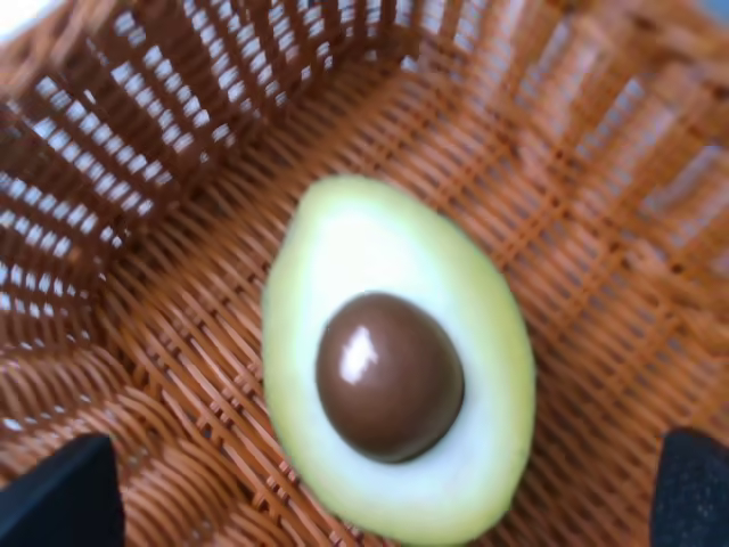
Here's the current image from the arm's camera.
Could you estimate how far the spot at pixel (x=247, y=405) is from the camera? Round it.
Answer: 19 centimetres
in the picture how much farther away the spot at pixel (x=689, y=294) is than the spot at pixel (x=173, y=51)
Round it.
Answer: 3 centimetres
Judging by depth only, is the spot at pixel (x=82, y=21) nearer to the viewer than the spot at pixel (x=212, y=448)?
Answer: Yes
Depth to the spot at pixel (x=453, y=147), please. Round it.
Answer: 21 centimetres
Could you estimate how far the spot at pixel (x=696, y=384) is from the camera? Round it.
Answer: 20 centimetres
